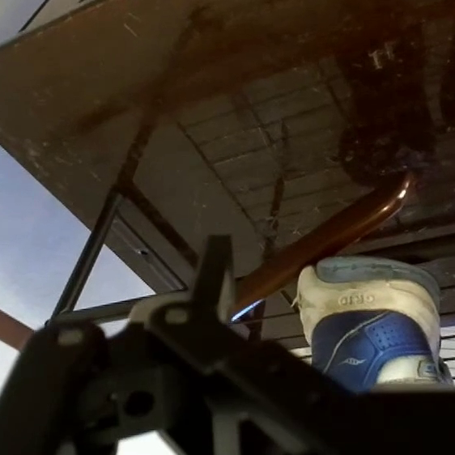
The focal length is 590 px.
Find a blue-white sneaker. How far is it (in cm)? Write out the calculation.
Pixel: (367, 296)
Opposite edges: (304, 329), (438, 314)
Size in pixels = √((438 − 304)² + (329 − 314)²) = 135 px
Real size ≈ 8.3 cm
Depth = focal length × real size / size in pixels = 590 × 8.3 / 135 = 36.3 cm
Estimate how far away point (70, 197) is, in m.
0.60
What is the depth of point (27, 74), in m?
0.49
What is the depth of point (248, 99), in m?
0.49
